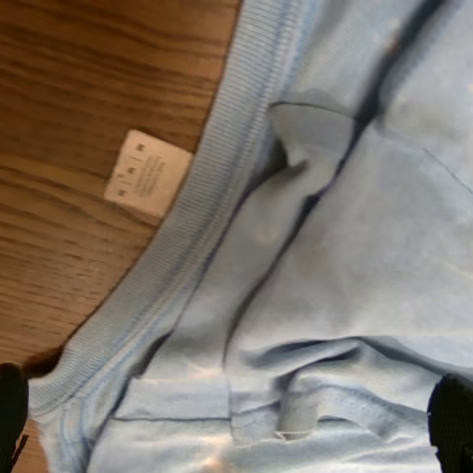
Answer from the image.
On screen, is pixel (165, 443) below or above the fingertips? In the image, pixel (165, 443) is below the fingertips.
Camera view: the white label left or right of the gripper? Left, as far as I can tell.
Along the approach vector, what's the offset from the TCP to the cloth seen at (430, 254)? The cloth seen at (430, 254): 5.9 centimetres.
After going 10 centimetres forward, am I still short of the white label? nope
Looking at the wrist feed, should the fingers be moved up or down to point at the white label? The gripper should go up.
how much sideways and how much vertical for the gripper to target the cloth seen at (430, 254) Go 6.9 centimetres right and 0.3 centimetres up.
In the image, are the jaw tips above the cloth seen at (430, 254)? Nope.
